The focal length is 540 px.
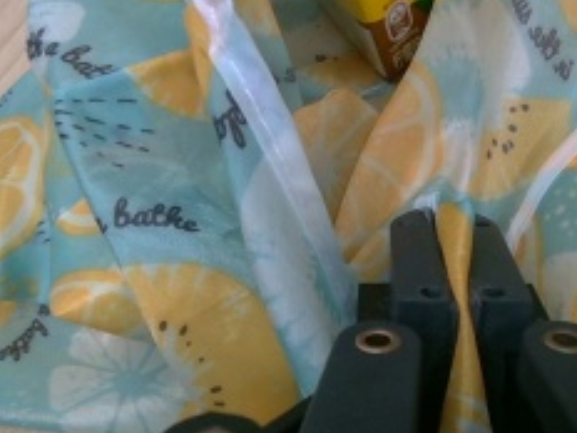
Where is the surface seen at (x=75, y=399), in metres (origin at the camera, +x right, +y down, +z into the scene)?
(-0.045, 0.040, 0.126)

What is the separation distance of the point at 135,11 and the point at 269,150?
1.86 inches

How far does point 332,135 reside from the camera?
0.127m

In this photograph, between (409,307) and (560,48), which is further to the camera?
(560,48)

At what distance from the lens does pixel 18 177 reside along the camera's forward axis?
0.146 meters

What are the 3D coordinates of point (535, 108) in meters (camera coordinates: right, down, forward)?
(0.048, -0.021, 0.099)

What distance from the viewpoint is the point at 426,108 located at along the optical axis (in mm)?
109

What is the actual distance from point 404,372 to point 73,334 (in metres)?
0.094

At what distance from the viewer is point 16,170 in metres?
0.149

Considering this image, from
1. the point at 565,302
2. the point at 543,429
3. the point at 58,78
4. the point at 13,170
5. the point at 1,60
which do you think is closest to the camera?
the point at 543,429

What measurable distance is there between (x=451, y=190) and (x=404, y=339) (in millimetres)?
42

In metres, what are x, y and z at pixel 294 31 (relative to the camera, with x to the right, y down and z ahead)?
(0.003, -0.056, 0.167)

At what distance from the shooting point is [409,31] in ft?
0.406

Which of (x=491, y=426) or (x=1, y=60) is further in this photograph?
(x=1, y=60)

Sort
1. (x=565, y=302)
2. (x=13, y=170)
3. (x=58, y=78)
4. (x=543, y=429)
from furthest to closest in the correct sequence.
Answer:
(x=13, y=170) > (x=58, y=78) > (x=565, y=302) > (x=543, y=429)

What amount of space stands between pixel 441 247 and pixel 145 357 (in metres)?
0.073

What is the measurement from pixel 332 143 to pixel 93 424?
80mm

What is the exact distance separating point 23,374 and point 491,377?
0.110 meters

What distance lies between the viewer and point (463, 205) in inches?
3.79

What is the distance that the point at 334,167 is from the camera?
4.94 inches

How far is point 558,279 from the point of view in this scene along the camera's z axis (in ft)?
0.293

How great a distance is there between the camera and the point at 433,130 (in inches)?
4.22
